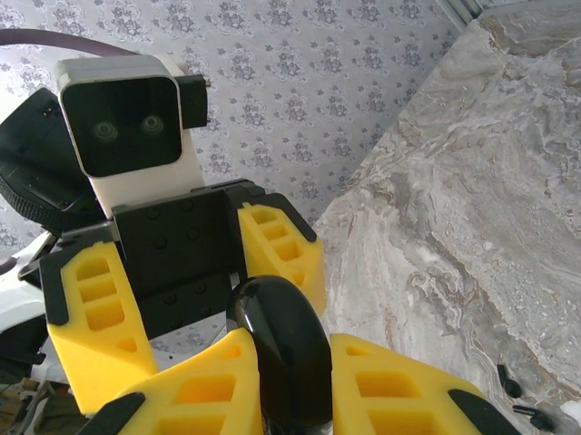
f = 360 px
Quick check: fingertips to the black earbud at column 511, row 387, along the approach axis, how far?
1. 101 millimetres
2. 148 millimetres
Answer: 2.
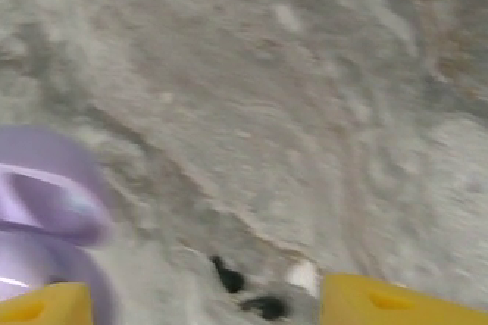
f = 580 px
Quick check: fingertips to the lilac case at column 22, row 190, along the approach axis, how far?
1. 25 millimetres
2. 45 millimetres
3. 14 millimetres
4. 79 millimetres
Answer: 1.
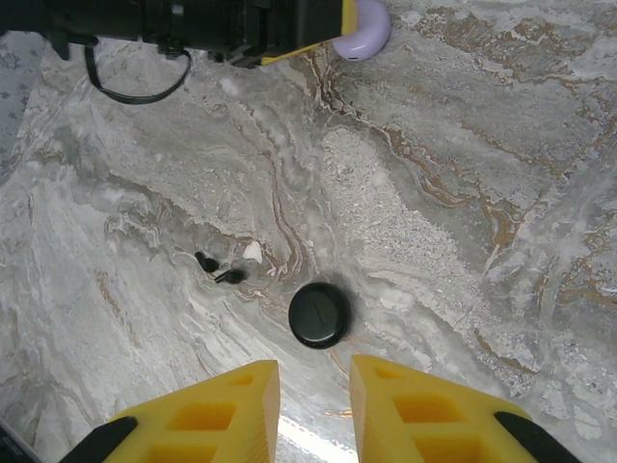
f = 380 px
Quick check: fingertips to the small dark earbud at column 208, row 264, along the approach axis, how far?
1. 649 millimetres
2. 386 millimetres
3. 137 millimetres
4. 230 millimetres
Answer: 4.
